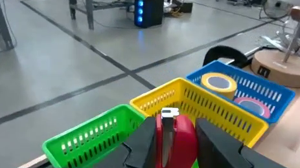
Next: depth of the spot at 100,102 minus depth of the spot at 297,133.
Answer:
Approximately 1.45 m.
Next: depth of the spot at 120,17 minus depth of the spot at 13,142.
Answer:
Approximately 2.73 m.
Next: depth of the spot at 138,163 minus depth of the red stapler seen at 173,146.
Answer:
Approximately -0.03 m.
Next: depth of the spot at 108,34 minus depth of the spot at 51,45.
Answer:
Approximately 0.50 m.
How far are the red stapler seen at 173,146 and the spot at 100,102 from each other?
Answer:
Approximately 1.75 m.
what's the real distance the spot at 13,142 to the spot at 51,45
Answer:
Approximately 1.70 m.
